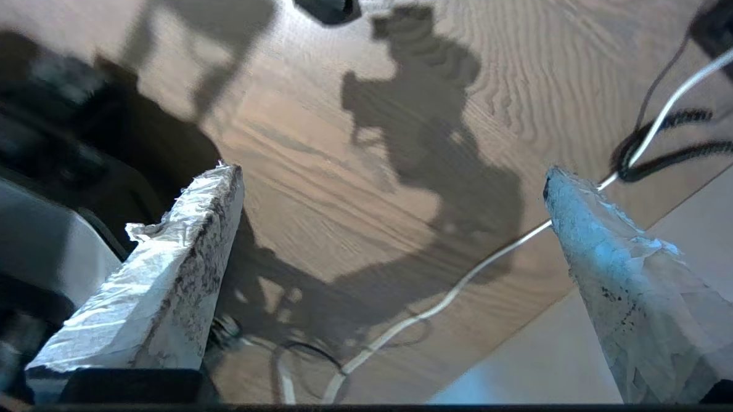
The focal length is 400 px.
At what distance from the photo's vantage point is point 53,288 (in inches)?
13.27

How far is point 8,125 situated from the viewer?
13.14 inches

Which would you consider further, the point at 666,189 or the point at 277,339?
the point at 277,339

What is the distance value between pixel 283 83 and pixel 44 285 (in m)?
0.33

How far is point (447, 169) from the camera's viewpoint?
56.5 cm

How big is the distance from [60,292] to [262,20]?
1.151 ft

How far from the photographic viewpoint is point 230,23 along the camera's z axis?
18.35 inches

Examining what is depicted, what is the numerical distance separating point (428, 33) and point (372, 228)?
288 mm

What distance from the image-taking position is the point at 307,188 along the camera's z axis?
0.58 metres

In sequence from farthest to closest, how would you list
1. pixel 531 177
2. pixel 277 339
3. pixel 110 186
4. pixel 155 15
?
1. pixel 277 339
2. pixel 531 177
3. pixel 155 15
4. pixel 110 186

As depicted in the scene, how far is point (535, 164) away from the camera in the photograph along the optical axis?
0.56 metres

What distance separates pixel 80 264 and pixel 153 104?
0.877 ft

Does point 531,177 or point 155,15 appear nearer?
point 155,15

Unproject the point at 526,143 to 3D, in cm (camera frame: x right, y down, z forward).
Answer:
(21.9, -8.5, 54.6)

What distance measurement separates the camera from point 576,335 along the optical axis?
64.6 centimetres

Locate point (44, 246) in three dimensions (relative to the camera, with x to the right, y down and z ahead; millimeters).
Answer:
(-260, 32, 315)

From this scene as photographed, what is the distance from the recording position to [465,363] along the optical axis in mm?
792

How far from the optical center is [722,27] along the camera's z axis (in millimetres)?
434

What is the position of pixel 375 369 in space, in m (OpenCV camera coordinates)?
(0.019, 0.332, 0.802)

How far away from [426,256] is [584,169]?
26.6cm

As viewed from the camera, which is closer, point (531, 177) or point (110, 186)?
point (110, 186)

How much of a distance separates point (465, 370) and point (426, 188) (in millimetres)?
441

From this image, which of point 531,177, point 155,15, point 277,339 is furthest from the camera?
point 277,339
